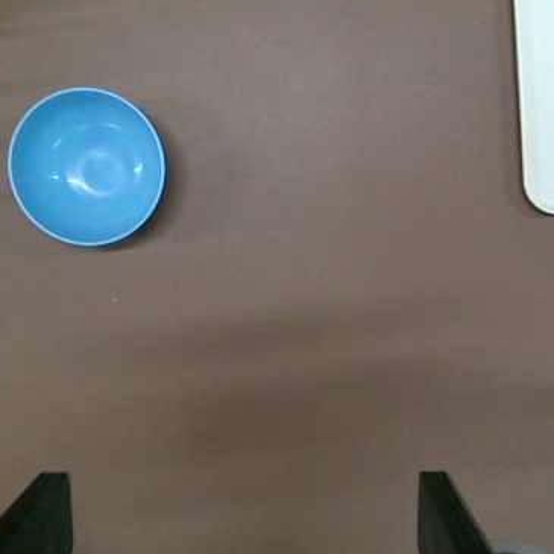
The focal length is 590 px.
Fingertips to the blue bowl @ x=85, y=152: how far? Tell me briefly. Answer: The separation between the fingertips and the blue bowl @ x=85, y=152 measures 444 mm.
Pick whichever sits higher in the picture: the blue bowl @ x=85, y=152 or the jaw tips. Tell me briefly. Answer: The blue bowl @ x=85, y=152 is higher in the picture.
